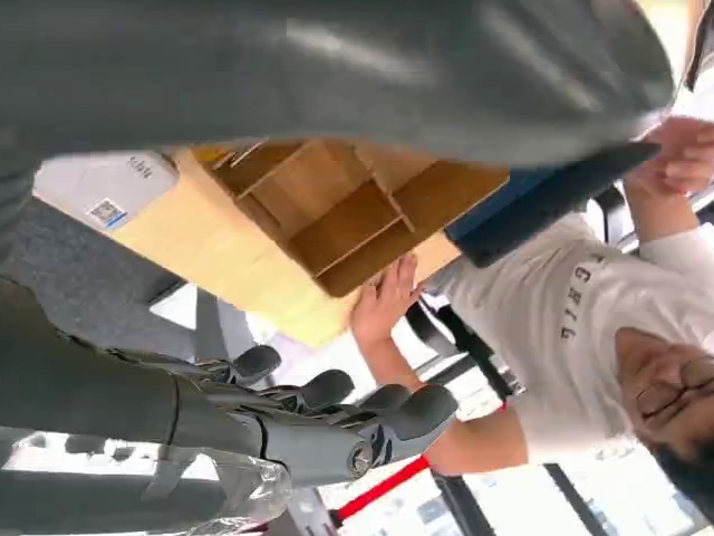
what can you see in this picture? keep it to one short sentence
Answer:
a grey robot hand, a box with compartments, a light wooden table, and a person wearing glasses and a white top.
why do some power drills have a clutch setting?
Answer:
it limits the turning force so screws don't get overdriven or stripped.
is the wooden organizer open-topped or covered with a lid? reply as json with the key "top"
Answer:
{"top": "open"}
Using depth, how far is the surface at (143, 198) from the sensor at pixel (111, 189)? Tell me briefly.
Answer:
Around 28 millimeters.
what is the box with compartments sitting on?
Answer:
a light wooden table
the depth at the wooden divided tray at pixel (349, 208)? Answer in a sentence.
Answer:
It's about 459 millimeters away.
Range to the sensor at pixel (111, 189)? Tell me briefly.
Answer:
About 387 millimeters.
